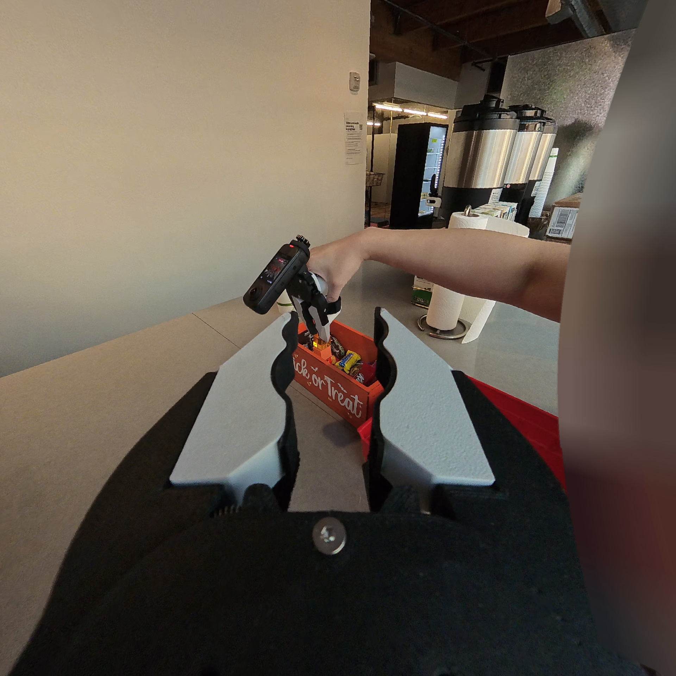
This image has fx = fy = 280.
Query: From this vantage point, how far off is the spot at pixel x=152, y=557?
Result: 0.05 m.
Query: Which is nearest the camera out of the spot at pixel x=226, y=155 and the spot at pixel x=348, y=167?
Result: The spot at pixel x=226, y=155.
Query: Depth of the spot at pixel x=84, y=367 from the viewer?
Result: 0.67 m.
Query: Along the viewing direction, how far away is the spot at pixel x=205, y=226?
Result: 2.16 m.
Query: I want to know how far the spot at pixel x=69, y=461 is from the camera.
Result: 0.46 m.
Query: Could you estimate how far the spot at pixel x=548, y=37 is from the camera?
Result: 4.76 m.
